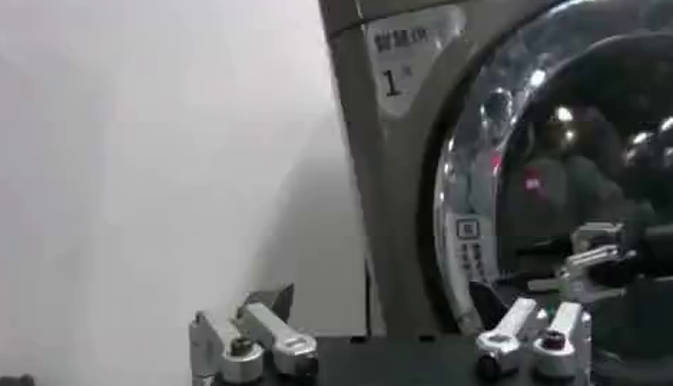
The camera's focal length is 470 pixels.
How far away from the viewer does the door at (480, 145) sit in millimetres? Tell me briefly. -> Maybe 525 mm.
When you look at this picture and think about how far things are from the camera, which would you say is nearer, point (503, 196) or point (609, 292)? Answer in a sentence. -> It looks like point (609, 292) is nearer.
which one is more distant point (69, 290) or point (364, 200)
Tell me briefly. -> Point (69, 290), I'd say.
